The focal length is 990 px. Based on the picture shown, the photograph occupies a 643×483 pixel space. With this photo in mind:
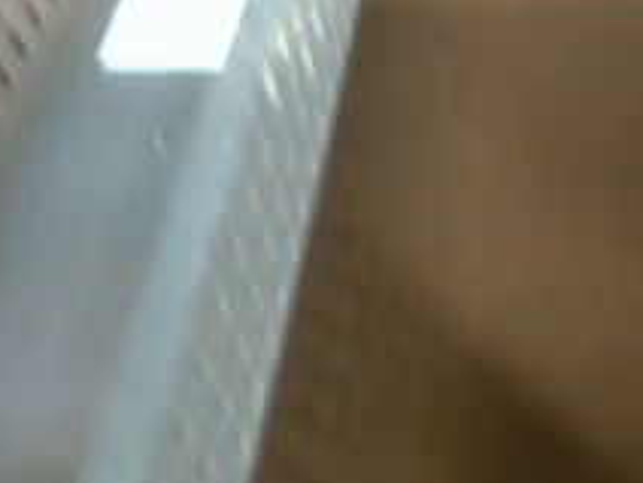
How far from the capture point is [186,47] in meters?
0.331

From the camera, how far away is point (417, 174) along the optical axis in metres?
0.285

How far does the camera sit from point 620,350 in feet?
0.803

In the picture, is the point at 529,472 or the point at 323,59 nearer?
the point at 529,472

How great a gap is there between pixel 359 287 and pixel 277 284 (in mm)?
24

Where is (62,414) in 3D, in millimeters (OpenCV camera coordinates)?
(-68, 45, 268)

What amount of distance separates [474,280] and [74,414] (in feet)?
0.364

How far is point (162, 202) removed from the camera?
0.977ft

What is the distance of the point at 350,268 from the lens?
273mm

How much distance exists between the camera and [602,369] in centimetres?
24.4

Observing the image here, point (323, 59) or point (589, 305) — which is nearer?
point (589, 305)

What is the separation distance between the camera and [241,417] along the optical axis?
244mm

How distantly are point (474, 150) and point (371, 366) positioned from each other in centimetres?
7.2

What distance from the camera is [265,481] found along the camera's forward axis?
247mm

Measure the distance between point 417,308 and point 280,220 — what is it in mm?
43

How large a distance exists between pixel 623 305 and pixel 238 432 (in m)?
0.101

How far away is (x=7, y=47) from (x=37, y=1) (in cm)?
2.3

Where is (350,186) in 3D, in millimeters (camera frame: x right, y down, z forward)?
(9, -16, 288)

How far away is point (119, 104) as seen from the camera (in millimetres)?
323

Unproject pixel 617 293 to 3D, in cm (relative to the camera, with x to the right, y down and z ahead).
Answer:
(7.6, 1.3, 25.3)
